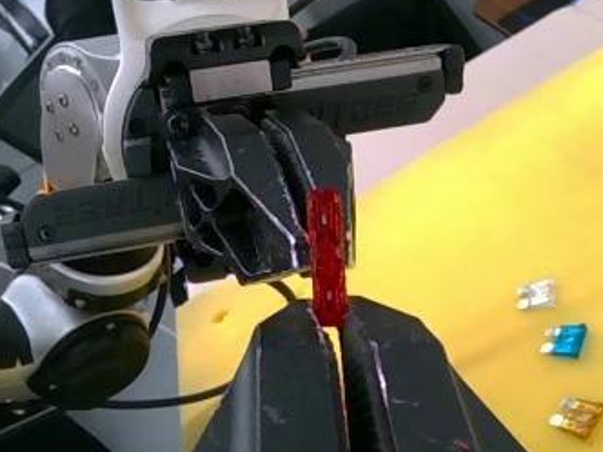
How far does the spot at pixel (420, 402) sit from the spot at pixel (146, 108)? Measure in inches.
It comes to 5 inches.
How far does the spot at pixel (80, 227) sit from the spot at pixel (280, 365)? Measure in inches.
It comes to 4 inches.
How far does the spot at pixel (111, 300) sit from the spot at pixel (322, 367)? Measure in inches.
It comes to 12 inches.
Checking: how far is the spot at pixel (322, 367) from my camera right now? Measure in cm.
Close to 7 centimeters.
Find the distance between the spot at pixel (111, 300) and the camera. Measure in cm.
Close to 36 centimeters.
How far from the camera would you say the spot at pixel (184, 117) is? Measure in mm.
165 millimeters or so.
